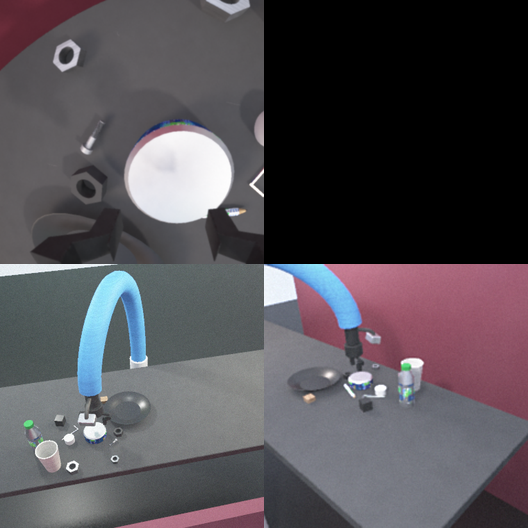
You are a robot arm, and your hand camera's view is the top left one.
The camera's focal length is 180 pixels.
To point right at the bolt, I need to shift 68mm left and 27mm up.
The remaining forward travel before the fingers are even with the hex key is 62mm.
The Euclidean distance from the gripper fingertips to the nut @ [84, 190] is 101mm.
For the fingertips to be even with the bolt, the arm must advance 59mm.
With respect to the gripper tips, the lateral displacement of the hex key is 98mm right.
